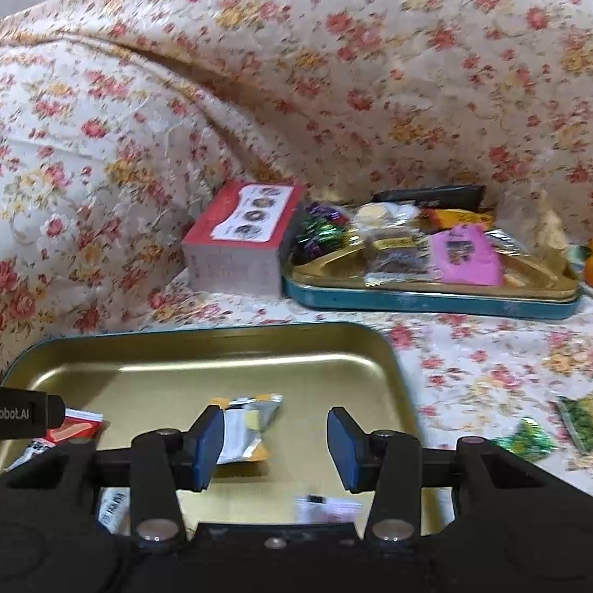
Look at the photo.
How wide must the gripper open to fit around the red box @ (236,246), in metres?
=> 0.104 m
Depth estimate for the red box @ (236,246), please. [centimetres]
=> 37.4 cm
